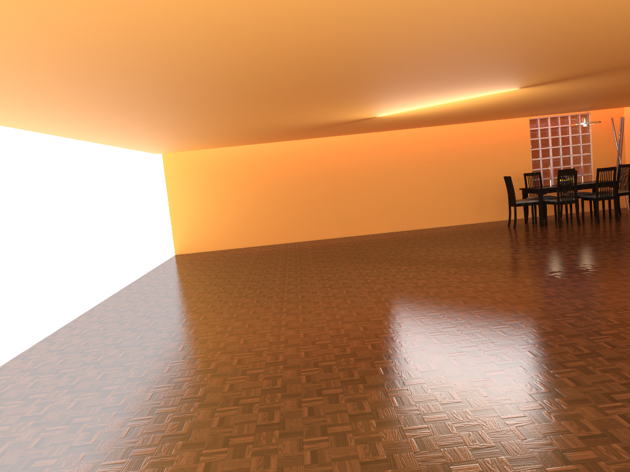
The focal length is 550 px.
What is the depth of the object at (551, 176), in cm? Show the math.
Edges: (551, 167), (551, 186)
True size ≈ 29.1 cm
Size in the image = 186 - 167 = 19 px
Distance = focal length × true size / size in the image = 550 × 29.1 / 19 = 842.4 cm
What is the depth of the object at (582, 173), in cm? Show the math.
Edges: (582, 164), (581, 182)
True size ≈ 27.3 cm
Size in the image = √((582 - 581)² + (182 - 164)²) = 18 px
Distance = focal length × true size / size in the image = 550 × 27.3 / 18 = 834.2 cm
